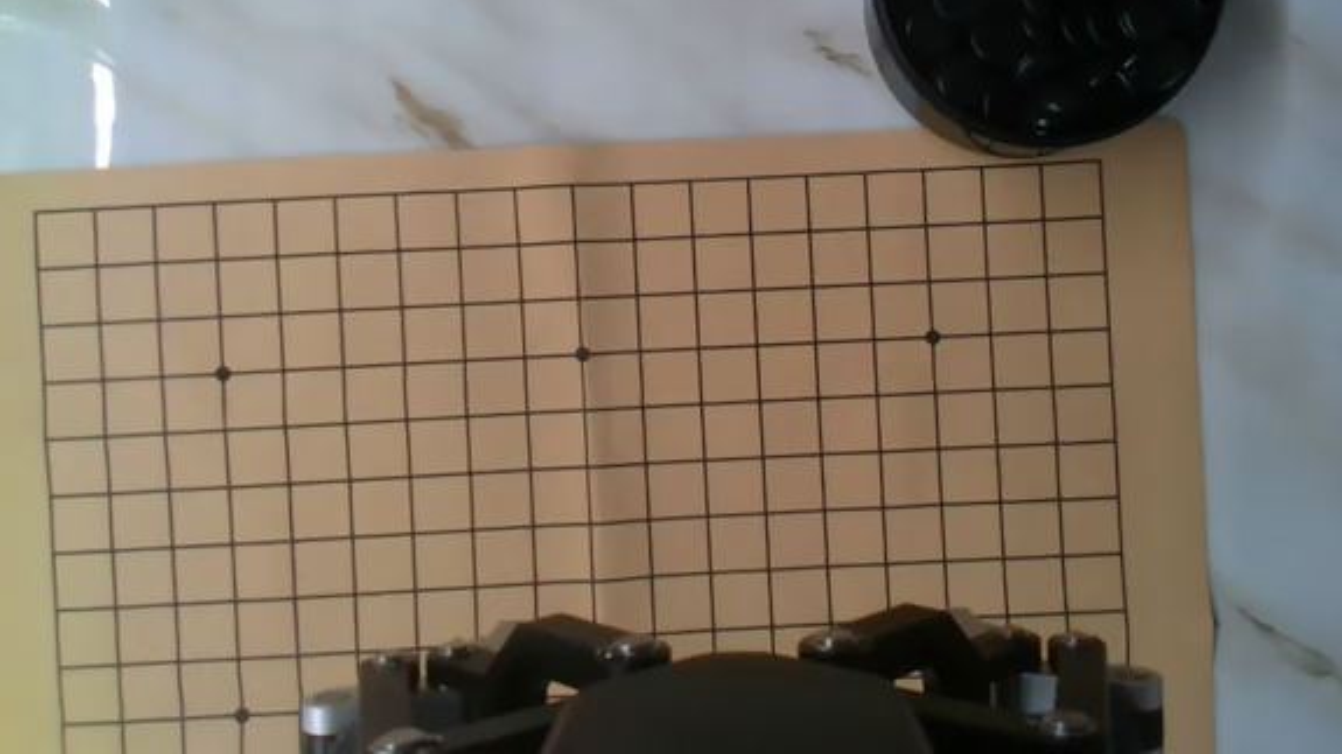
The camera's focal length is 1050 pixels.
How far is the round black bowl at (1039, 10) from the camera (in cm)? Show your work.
Physical size: about 12.5 cm
Edge pixels: (869, 33), (1212, 33)
Size in the image = 1212 - 869 = 343 px
Distance from the camera = focal length * physical size / size in the image = 1050 * 12.5 / 343 = 38.3 cm
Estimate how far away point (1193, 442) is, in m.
0.43
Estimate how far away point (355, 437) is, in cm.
42.1
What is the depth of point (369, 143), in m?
0.42
